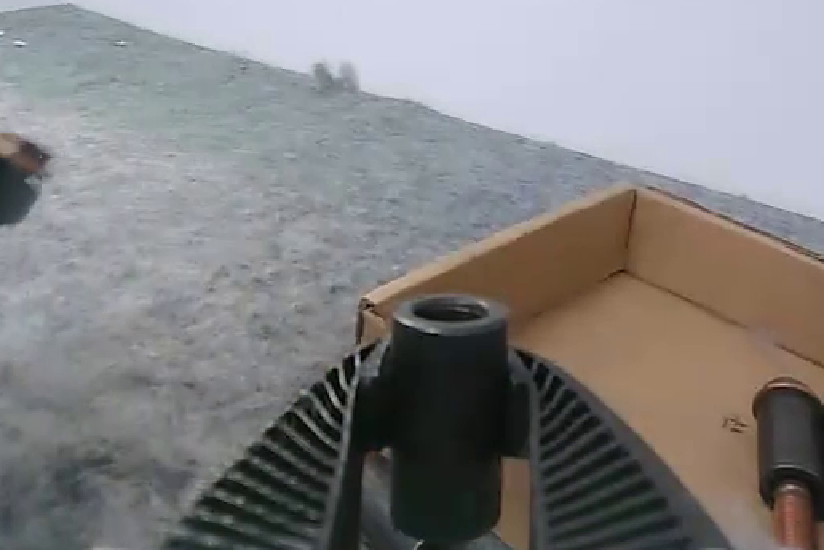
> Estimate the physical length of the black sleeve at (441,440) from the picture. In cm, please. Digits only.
4.1
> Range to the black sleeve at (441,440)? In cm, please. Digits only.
11.7
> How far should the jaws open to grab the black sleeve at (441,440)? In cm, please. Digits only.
2.2
